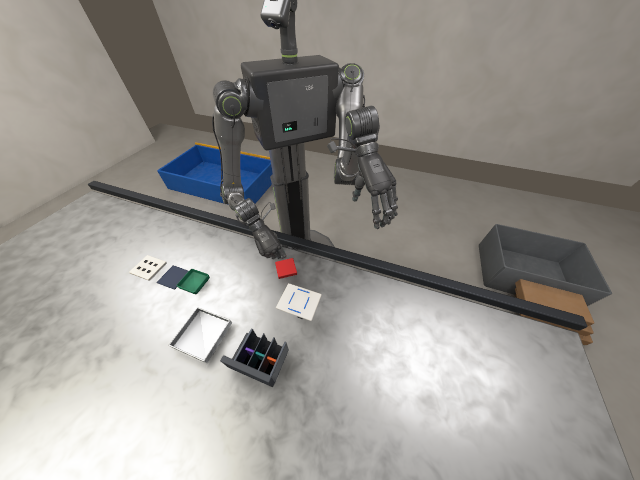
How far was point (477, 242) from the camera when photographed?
2348 mm

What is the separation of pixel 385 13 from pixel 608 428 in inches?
147.90

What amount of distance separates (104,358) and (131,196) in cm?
96.0

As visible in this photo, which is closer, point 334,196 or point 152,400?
point 152,400

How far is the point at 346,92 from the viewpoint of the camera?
3.167ft

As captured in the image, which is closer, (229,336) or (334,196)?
(229,336)

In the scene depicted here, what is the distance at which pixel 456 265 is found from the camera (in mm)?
2156

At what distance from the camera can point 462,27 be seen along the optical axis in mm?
2522

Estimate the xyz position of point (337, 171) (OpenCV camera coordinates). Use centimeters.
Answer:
(6.9, -27.1, 90.2)

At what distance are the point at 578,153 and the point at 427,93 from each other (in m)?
2.09

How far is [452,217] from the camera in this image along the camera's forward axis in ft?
8.51

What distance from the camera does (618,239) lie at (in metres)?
2.39

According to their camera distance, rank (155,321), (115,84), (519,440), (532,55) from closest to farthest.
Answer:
(519,440) < (155,321) < (532,55) < (115,84)

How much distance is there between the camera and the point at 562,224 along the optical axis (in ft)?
8.30

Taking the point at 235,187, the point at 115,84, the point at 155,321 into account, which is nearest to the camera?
the point at 155,321

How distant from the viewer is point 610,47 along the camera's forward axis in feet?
7.48

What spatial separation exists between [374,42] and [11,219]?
4.65 meters

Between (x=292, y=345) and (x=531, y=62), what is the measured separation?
3.79m

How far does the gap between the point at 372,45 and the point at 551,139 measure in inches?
102.35

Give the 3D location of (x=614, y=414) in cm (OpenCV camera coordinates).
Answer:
(183.2, 108.6, 142.0)

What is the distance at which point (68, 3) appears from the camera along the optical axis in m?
2.48

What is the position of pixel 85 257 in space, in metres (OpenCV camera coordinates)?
(-1.170, 0.087, 1.139)

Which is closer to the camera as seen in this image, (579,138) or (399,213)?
(399,213)
